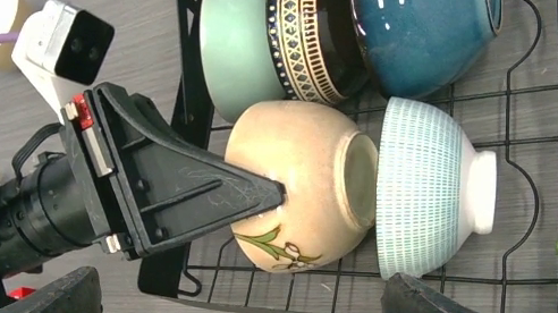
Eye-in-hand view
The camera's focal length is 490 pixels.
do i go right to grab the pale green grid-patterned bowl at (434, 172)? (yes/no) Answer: yes
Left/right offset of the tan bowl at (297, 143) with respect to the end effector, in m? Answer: right 0.030 meters
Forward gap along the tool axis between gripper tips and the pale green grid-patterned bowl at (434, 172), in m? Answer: 0.098 meters
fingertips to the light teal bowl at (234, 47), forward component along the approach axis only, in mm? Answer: 233 millimeters
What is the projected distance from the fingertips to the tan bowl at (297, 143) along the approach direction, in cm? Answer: 13.3 centimeters
